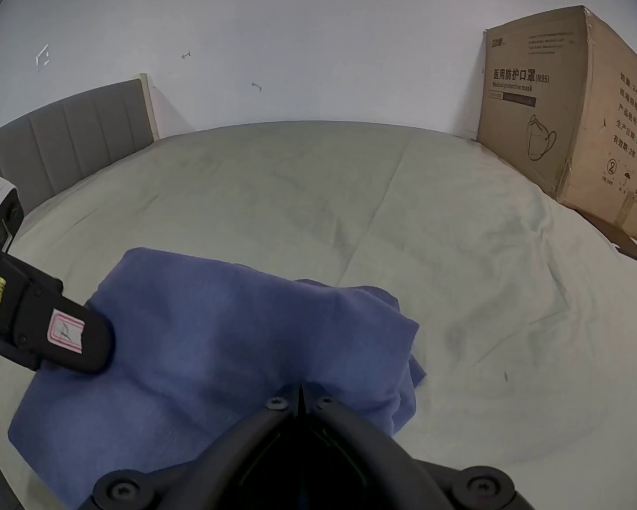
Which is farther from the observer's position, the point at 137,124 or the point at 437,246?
the point at 137,124

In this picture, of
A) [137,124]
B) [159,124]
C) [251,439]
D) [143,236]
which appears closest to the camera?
[251,439]

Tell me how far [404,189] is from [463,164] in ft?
0.922

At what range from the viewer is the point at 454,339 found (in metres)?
0.152

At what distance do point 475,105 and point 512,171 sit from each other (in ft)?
1.622

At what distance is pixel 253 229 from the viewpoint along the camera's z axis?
0.262 m

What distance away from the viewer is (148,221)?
294 millimetres

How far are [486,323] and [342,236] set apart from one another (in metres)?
0.152

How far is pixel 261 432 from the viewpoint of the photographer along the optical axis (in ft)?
0.208

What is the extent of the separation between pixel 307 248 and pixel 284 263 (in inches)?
1.11

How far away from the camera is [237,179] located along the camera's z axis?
0.387 metres

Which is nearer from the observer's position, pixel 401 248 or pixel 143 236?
pixel 401 248

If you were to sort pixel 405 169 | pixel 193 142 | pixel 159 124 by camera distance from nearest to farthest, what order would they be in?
pixel 405 169 < pixel 193 142 < pixel 159 124

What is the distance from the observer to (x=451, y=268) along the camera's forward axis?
0.688 ft

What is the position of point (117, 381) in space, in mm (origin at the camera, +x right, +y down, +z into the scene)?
(-115, 71, 102)

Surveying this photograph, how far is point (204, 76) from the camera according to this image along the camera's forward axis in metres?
0.900

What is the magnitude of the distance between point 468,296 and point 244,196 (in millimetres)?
292

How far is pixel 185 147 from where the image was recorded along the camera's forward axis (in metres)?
0.709

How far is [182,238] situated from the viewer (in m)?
0.254

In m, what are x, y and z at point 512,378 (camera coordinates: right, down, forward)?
(0.130, 0.078, 0.122)

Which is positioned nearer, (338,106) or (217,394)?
(217,394)

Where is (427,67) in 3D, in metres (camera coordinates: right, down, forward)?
(0.431, -0.737, 0.765)

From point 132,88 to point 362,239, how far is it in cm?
134.5
